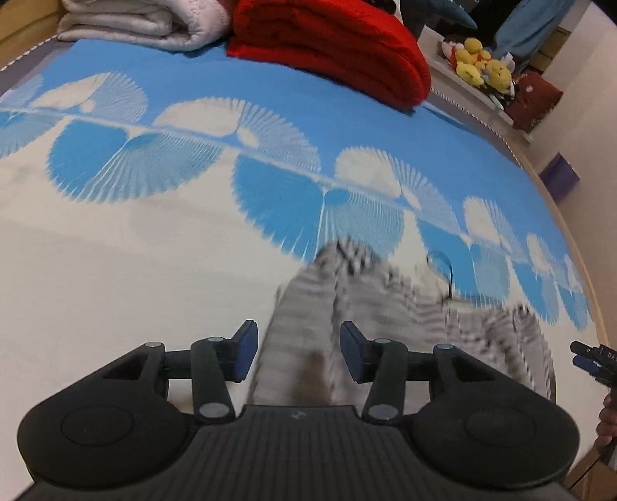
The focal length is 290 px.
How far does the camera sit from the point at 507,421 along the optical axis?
4.6cm

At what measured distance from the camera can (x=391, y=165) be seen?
0.523m

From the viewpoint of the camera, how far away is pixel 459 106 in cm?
110.3

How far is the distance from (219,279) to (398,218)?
299mm

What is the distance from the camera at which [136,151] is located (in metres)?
0.325

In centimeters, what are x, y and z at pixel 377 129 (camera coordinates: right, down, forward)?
(17.4, -29.4, 59.5)

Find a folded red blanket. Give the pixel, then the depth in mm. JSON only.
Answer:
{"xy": [335, 46], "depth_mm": 563}

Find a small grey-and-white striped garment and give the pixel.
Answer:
[386, 308]

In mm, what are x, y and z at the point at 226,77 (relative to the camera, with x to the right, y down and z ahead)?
(-159, -383, 507)

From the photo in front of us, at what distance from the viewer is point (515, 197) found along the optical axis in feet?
2.473

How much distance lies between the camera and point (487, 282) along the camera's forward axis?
0.443m

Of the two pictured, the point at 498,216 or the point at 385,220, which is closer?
the point at 385,220

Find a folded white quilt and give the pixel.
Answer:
[134, 23]

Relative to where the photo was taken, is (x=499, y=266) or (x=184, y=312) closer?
(x=184, y=312)

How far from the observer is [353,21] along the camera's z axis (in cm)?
48.8

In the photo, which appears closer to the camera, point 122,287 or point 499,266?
point 122,287

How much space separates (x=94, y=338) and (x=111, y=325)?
21 millimetres

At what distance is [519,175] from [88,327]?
4.659ft

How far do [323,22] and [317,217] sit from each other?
1.683 ft

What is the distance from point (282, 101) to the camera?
20.28 inches

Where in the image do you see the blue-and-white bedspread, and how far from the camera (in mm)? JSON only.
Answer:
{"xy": [154, 250], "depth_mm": 266}
